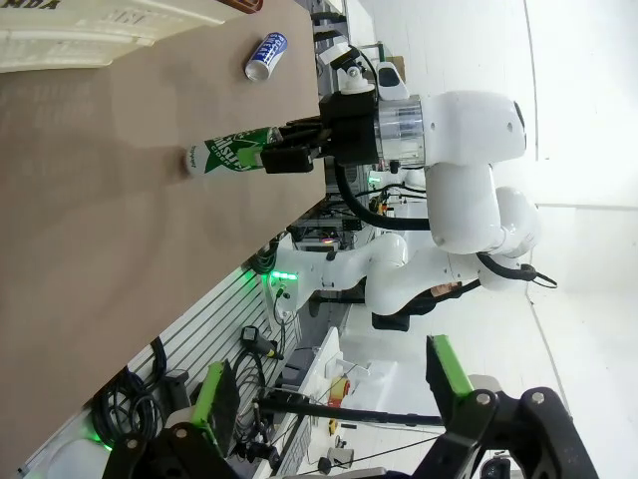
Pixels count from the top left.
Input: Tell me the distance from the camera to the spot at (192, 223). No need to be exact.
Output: About 515 millimetres
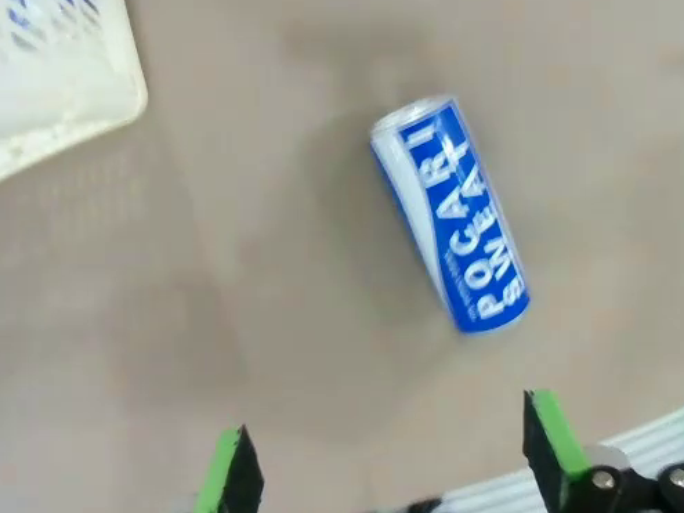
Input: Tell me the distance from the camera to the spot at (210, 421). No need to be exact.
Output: About 356 millimetres
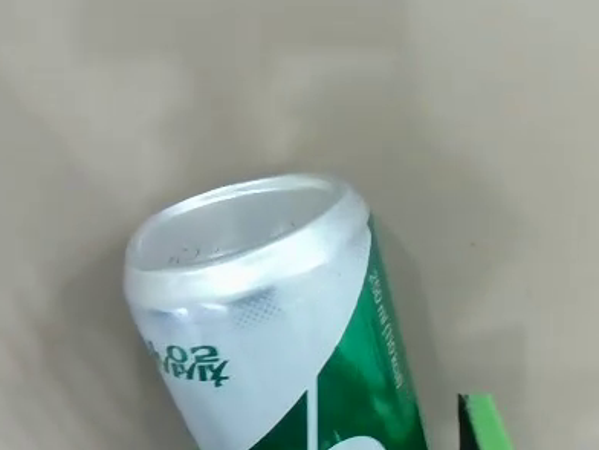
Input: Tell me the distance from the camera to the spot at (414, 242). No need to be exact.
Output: About 147 millimetres
